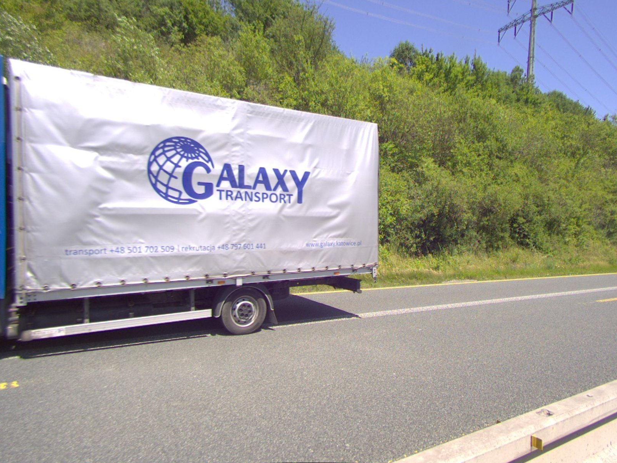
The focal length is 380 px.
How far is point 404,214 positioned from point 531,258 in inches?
609

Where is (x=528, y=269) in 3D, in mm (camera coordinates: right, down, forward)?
(9145, 1545, 15680)

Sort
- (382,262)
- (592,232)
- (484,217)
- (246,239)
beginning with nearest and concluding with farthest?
(246,239) → (382,262) → (484,217) → (592,232)

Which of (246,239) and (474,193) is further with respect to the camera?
(474,193)

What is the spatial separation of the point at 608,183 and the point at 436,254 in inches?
807

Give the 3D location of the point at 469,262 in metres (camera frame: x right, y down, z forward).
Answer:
(6.27, 1.18, 14.71)

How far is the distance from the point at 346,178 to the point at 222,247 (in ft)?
7.65

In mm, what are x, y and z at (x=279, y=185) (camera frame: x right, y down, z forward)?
(-425, -639, 5568)

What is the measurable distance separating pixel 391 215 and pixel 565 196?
949 inches

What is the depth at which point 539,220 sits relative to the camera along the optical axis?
21491 millimetres

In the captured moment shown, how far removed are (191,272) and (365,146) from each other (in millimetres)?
3433

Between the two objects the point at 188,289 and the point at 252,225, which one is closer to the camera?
the point at 188,289

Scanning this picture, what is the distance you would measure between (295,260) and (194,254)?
1.51m

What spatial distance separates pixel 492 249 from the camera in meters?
19.2

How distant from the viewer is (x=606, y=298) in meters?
9.22

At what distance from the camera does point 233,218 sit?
17.2 ft

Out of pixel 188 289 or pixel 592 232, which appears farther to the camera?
pixel 592 232

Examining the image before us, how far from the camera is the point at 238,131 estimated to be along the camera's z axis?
5194mm

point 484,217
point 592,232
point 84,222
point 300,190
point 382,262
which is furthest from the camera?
point 592,232

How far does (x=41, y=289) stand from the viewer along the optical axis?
4235mm

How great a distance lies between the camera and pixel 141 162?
458 cm

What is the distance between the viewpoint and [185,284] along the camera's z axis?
492 centimetres

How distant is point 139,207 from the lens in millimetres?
4565
